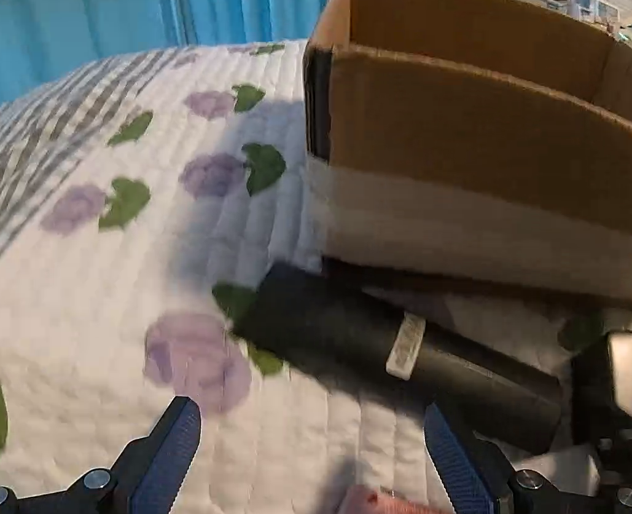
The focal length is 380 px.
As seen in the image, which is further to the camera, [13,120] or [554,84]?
[13,120]

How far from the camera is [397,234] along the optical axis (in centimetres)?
14.2

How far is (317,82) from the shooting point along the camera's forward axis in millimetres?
104

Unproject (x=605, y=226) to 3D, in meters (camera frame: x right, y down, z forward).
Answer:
(0.113, -0.016, 0.116)

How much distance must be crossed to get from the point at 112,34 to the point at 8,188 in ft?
4.705

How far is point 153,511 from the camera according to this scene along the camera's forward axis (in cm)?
6.5

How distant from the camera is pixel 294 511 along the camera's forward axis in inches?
4.50

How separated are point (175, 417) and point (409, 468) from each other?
100 mm

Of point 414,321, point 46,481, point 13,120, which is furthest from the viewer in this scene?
point 13,120

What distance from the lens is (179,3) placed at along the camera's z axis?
1.607m

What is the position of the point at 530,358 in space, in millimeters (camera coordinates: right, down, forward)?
(104, 46, 157)

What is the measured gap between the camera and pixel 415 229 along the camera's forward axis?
0.137 meters

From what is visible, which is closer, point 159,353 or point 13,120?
point 159,353

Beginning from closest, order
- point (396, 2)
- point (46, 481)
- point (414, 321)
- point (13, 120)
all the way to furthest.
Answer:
point (46, 481), point (414, 321), point (396, 2), point (13, 120)

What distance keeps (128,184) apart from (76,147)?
0.255 ft

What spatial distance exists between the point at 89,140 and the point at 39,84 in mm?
1034

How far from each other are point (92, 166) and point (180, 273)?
11.5 cm

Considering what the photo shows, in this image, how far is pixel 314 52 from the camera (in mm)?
99

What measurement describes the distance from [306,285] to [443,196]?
0.068m

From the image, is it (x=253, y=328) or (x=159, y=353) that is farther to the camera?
(x=253, y=328)

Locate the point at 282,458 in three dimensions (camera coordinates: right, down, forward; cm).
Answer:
(-1.2, 7.3, 12.4)

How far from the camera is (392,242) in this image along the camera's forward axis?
14.5 cm

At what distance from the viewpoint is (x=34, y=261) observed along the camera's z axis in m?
0.139
